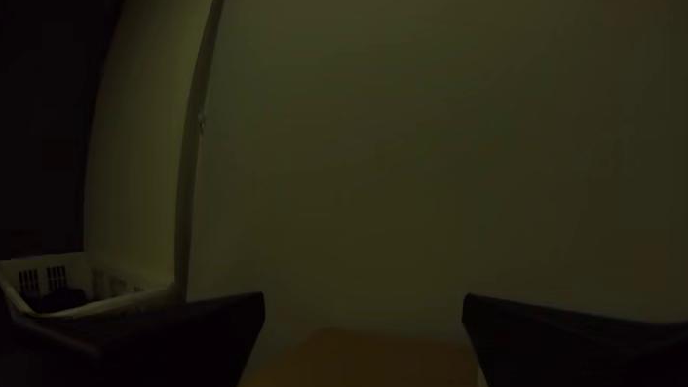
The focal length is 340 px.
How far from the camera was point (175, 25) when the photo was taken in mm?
810

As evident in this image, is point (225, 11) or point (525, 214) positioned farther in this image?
point (225, 11)

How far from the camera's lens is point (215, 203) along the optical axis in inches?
28.13

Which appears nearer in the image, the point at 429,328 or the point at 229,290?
the point at 429,328

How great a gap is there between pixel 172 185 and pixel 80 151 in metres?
0.53

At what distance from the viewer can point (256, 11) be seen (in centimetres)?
71.6

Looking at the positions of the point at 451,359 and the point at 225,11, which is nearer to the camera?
the point at 451,359

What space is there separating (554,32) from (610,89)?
0.504 feet

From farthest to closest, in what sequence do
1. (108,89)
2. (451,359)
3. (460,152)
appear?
(108,89) > (460,152) > (451,359)

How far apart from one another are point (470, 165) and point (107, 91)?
1.13 m

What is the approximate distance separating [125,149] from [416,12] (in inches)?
33.76

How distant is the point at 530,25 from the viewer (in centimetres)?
51.8

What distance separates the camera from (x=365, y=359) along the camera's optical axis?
450 millimetres

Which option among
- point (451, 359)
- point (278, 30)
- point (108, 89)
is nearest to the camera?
point (451, 359)

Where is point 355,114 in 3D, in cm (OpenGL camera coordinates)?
(2.0, 14.8, -62.1)

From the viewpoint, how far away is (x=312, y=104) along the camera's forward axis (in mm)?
650

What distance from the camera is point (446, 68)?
0.57 meters

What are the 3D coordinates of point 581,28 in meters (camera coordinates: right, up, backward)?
(0.457, 0.337, -0.482)

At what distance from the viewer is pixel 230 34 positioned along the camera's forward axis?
736mm

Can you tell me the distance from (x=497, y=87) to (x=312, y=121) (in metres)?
0.35

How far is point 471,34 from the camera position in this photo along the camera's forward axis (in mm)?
557

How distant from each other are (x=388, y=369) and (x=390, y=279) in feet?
0.63

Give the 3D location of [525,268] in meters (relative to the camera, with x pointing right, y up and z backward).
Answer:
(0.313, -0.127, -0.511)
